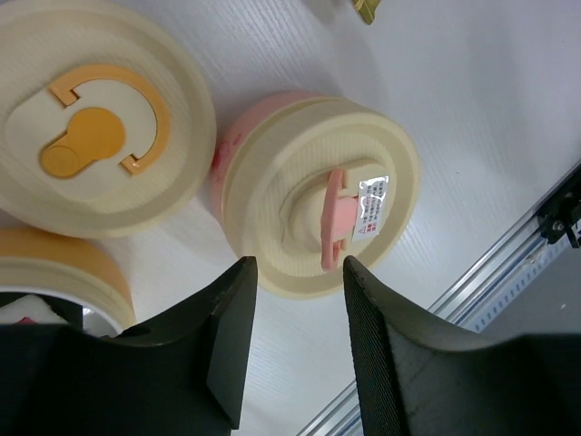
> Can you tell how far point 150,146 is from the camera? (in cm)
18.3
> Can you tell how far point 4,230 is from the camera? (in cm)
17.6
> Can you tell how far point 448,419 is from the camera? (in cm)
5.0
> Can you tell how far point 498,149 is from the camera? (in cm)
33.8
